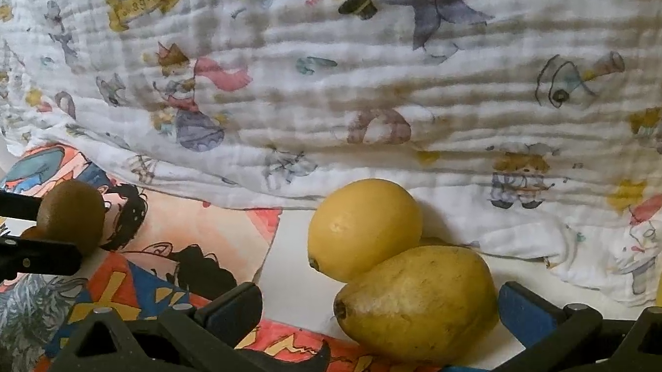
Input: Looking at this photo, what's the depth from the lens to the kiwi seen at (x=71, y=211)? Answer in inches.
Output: 7.4 in
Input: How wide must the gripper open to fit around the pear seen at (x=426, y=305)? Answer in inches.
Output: 2.5 in
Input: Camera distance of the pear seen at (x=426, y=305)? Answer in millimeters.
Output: 139 mm
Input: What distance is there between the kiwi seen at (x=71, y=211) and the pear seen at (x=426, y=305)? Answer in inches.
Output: 9.4 in
